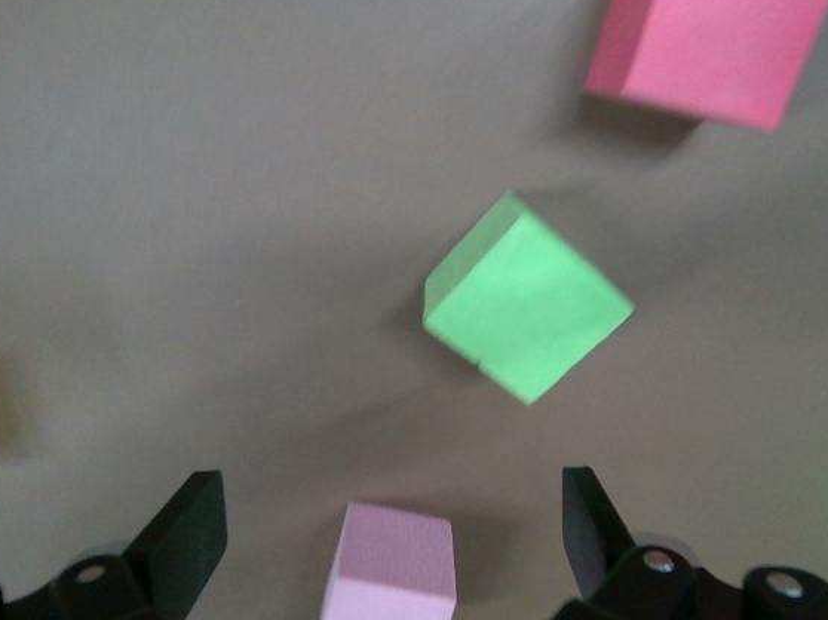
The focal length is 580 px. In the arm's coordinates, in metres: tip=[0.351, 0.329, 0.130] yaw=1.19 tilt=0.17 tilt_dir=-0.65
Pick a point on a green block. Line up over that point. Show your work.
Green block: at (520, 304)
Going straight down, the gripper lands at: (420, 309)
Gap right in the picture ≈ 0.043 m
Gap up in the picture ≈ 0.025 m
Picture right, in the arm's axes = (cos(yaw), sin(yaw)) = (cos(1.19), sin(1.19)) = (0.372, 0.928)
Picture up, in the arm's axes = (-sin(yaw), cos(yaw)) = (-0.928, 0.372)
Move = gap right × picture right + gap up × picture up = 0.043 × (0.372, 0.928) + 0.025 × (-0.928, 0.372) = (-0.007, 0.049) m
New position = tip + move = (0.351, 0.329) + (-0.007, 0.049) = (0.344, 0.378) m
Distance to move = √((-0.007)² + 0.049²) = 0.049 m
Already lined up (within 0.02 m)? 0.049 ≥ 0.02, so no
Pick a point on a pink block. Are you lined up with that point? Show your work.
Pink block: at (720, 3)
Going straight down, the gripper lands at: (420, 309)
Gap right in the picture ≈ 0.109 m
Gap up in the picture ≈ 0.134 m
Picture right, in the arm's axes = (cos(yaw), sin(yaw)) = (cos(1.19), sin(1.19)) = (0.372, 0.928)
Picture up, in the arm's axes = (-sin(yaw), cos(yaw)) = (-0.928, 0.372)
Move = gap right × picture right + gap up × picture up = 0.109 × (0.372, 0.928) + 0.134 × (-0.928, 0.372) = (-0.084, 0.151) m
New position = tip + move = (0.351, 0.329) + (-0.084, 0.151) = (0.267, 0.480) m
Distance to move = √((-0.084)² + 0.151²) = 0.173 m
Lined up (within 0.02 m)? 0.173 ≥ 0.02, so no
